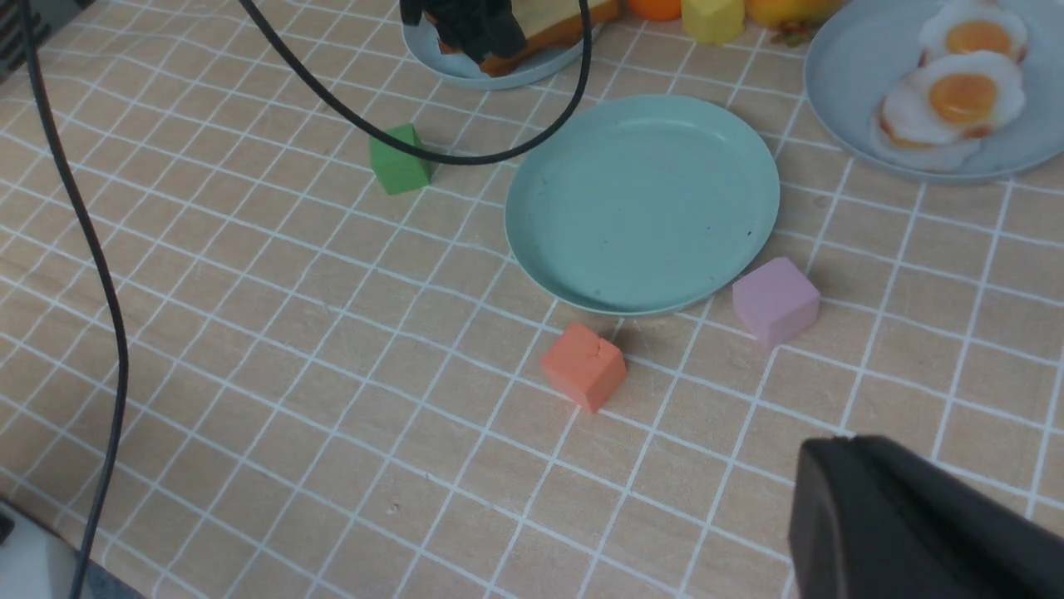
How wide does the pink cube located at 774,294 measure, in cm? 4.5
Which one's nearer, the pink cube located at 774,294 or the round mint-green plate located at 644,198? pink cube
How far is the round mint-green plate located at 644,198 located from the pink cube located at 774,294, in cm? 13.8
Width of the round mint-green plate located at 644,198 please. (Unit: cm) 19.0
